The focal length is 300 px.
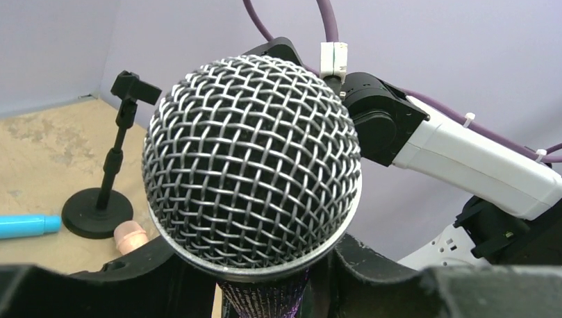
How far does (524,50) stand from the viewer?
507mm

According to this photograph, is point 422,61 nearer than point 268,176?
No

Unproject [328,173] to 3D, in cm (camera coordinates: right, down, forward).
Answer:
(1.2, 0.4, 7.4)

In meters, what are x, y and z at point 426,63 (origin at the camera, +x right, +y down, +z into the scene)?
(0.276, -0.181, 0.562)

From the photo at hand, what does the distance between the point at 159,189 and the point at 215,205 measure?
16 millimetres

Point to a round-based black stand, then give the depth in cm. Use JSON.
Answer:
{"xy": [113, 163], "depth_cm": 46.7}

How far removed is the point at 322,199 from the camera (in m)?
0.073

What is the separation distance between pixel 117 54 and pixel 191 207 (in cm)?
85.7

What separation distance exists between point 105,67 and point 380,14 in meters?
0.702

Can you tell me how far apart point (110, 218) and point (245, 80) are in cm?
54.6

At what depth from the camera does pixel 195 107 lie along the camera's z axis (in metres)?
0.073

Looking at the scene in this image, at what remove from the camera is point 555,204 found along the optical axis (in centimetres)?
29.7

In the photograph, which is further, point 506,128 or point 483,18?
point 506,128

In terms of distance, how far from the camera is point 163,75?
75.0cm

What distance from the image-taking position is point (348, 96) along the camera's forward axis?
0.252 meters

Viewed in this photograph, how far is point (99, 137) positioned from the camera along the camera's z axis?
0.687 m

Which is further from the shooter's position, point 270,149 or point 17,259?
point 17,259

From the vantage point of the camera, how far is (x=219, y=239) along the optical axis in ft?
0.234
